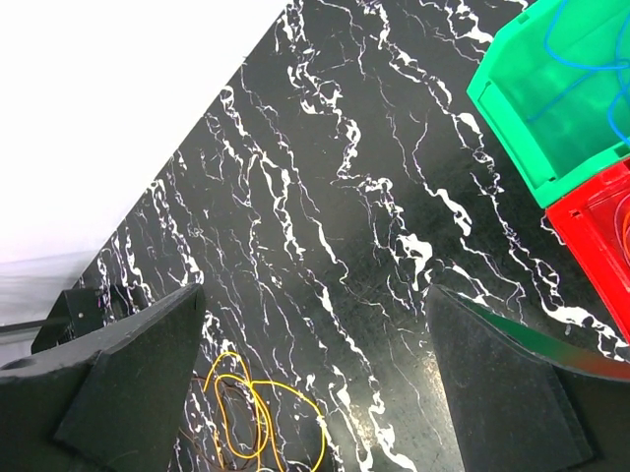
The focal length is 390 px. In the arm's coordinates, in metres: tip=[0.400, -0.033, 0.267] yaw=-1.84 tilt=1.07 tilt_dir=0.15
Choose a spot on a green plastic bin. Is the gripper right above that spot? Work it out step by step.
Green plastic bin: at (558, 149)
Going straight down, the gripper lands at: (480, 274)
Offset right in the picture ~ 0.066 m
Offset up in the picture ~ 0.101 m
Picture right, in the arm's axes = (cos(yaw), sin(yaw)) = (cos(-1.84), sin(-1.84)) = (-0.266, -0.964)
Picture up, in the arm's axes = (-sin(yaw), cos(yaw)) = (0.964, -0.266)
Move = offset right * picture right + offset up * picture up = 0.066 * (-0.266, -0.964) + 0.101 * (0.964, -0.266) = (0.080, -0.090) m
Goal = tip + move = (0.400, -0.033) + (0.080, -0.090) = (0.480, -0.123) m
Length of the move = sqrt(0.080**2 + (-0.090)**2) = 0.120 m
Lined up (within 0.02 m)? 0.120 >= 0.02, so no
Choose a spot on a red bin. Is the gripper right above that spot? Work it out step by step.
Red bin: at (589, 216)
Going straight down, the gripper lands at: (480, 274)
Offset right in the picture ~ 0.086 m
Offset up in the picture ~ 0.042 m
Picture right, in the arm's axes = (cos(yaw), sin(yaw)) = (cos(-1.84), sin(-1.84)) = (-0.266, -0.964)
Picture up, in the arm's axes = (-sin(yaw), cos(yaw)) = (0.964, -0.266)
Move = offset right * picture right + offset up * picture up = 0.086 * (-0.266, -0.964) + 0.042 * (0.964, -0.266) = (0.018, -0.094) m
Goal = tip + move = (0.400, -0.033) + (0.018, -0.094) = (0.418, -0.127) m
Length of the move = sqrt(0.018**2 + (-0.094)**2) = 0.096 m
Lined up (within 0.02 m)? 0.096 >= 0.02, so no
